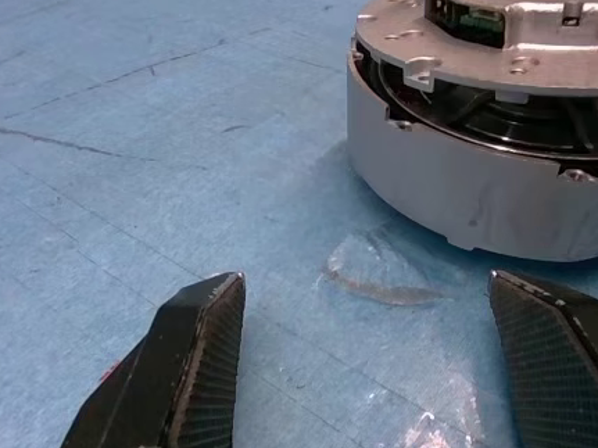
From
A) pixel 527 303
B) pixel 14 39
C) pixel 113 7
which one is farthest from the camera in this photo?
pixel 113 7

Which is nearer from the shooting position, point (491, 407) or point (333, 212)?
point (491, 407)

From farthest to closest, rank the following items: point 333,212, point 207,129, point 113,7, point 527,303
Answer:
point 113,7 → point 207,129 → point 333,212 → point 527,303

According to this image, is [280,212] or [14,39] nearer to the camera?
[280,212]

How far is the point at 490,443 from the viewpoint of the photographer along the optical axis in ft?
0.297

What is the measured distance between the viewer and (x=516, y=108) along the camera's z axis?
0.111 meters

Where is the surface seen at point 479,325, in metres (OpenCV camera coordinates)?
(0.037, 0.021, 0.110)

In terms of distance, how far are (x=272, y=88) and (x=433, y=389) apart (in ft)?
0.410

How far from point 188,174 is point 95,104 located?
0.181ft

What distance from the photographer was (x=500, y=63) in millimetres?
105

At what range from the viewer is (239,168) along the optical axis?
15.6 cm

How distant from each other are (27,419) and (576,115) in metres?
0.118

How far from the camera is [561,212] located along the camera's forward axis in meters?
0.103

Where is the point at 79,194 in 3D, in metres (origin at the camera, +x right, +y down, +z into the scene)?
(-0.059, -0.008, 0.150)

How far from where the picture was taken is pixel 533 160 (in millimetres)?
99

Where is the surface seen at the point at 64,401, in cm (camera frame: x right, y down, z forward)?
(-4.4, 3.3, 10.2)

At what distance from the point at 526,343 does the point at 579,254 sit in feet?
0.093

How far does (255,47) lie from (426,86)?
122 mm

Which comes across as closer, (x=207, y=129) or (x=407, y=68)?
(x=407, y=68)

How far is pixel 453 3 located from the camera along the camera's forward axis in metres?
0.116

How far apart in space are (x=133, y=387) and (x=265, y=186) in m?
0.084

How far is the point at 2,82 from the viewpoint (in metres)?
0.201

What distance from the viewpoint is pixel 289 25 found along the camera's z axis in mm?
233
